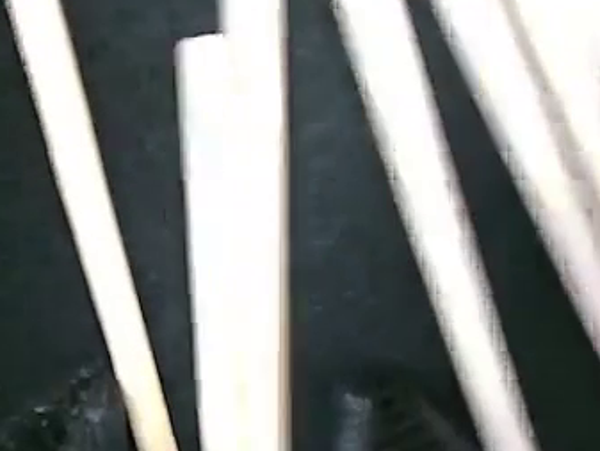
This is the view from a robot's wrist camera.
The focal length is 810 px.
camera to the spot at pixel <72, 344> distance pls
111 millimeters, roughly.
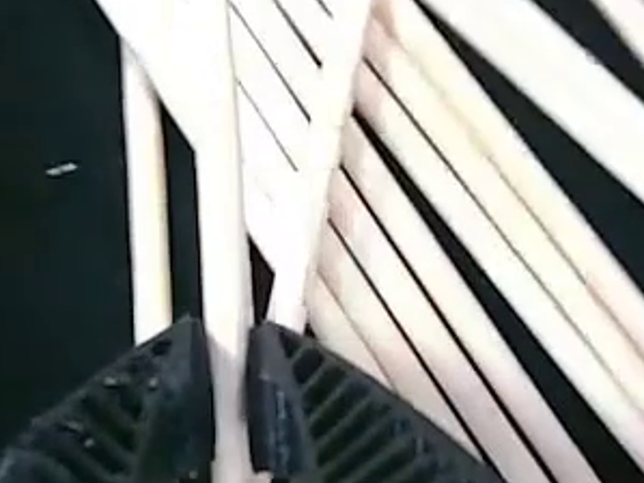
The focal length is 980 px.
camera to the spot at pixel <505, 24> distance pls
155 millimeters, roughly.
